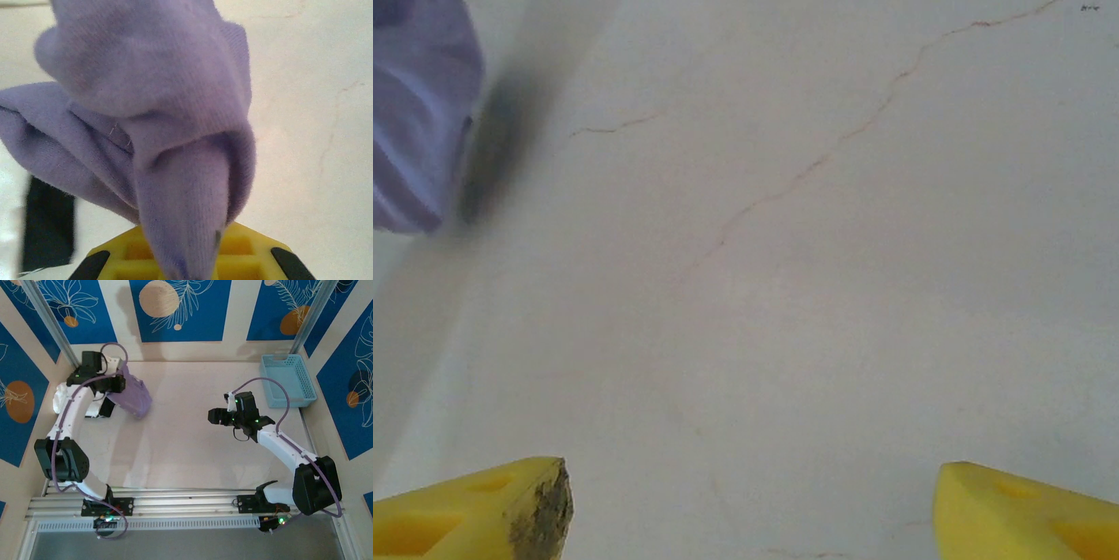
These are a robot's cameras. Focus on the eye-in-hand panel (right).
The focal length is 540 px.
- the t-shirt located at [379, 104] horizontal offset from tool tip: 212 mm left
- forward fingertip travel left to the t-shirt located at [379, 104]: 246 mm
